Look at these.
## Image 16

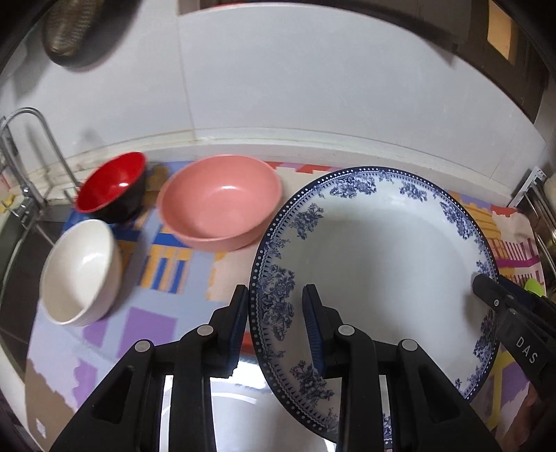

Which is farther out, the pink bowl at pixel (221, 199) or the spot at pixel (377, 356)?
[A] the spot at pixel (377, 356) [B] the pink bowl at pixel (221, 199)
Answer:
B
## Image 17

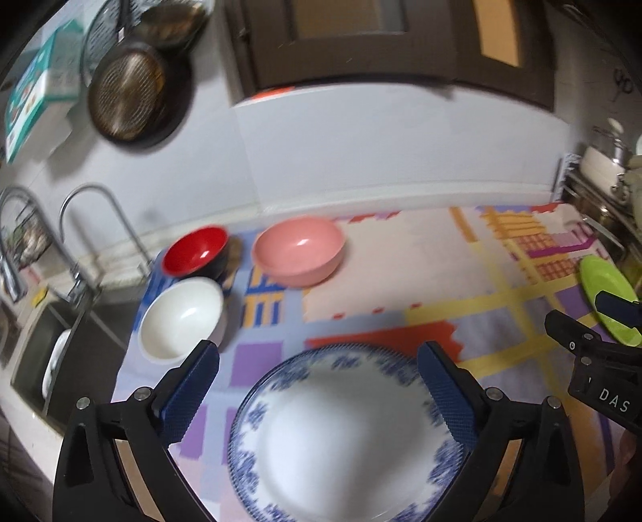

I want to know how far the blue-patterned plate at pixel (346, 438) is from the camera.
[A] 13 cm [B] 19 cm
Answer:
B
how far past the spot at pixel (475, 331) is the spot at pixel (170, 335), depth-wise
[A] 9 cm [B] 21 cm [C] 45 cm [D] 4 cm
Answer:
D
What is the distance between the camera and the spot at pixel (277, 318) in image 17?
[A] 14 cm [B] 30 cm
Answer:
B
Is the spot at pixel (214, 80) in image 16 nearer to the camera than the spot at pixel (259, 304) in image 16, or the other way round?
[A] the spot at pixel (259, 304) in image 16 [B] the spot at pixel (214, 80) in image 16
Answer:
A
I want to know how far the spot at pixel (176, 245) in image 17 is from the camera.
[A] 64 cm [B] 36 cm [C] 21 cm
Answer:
B
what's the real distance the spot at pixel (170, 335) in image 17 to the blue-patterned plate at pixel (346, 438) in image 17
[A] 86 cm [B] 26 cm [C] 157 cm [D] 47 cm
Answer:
B
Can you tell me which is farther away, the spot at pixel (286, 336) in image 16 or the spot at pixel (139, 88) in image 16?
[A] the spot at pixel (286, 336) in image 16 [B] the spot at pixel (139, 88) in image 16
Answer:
B
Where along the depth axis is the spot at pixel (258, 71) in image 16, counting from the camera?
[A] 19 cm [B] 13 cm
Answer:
A
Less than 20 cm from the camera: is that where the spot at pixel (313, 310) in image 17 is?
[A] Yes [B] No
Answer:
B
